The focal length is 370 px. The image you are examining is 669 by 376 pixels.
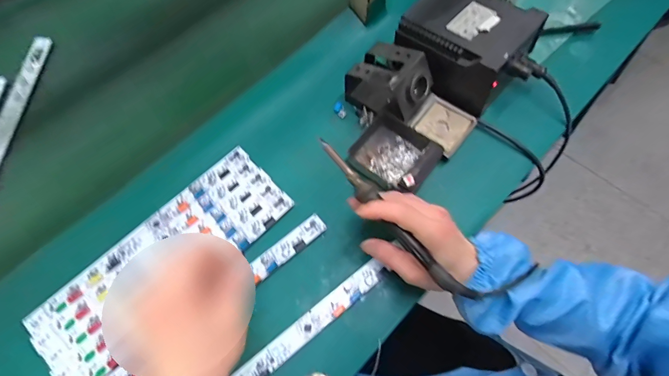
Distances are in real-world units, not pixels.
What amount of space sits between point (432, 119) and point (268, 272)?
277mm

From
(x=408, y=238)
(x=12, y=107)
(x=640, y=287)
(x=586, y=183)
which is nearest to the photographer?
(x=408, y=238)

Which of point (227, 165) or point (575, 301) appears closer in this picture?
point (575, 301)

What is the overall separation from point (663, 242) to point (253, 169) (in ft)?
4.053

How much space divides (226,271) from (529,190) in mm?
406

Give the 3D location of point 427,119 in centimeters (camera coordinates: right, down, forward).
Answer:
(11.9, -8.8, 47.1)

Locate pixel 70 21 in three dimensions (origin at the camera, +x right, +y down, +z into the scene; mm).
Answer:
(-421, -265, 583)

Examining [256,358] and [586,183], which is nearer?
[256,358]

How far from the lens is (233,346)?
0.268 m

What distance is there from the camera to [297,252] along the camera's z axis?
0.405 m

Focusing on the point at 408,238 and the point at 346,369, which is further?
the point at 346,369

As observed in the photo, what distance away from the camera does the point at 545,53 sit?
1.840 ft

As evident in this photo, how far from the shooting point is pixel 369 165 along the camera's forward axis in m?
0.456

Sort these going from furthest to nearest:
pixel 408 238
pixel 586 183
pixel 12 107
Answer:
pixel 586 183
pixel 12 107
pixel 408 238

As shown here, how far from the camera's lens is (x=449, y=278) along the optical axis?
330 mm

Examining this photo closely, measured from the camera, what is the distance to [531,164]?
1.506ft

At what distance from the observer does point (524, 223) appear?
1.166 m

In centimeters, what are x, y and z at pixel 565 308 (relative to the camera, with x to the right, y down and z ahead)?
(22.6, 11.8, 35.8)

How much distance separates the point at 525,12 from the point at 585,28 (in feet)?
0.519

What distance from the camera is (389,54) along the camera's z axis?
45.4cm

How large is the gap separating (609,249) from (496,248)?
1.016m

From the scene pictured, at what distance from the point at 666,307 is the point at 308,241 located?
1.118ft

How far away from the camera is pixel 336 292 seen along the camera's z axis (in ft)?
1.263
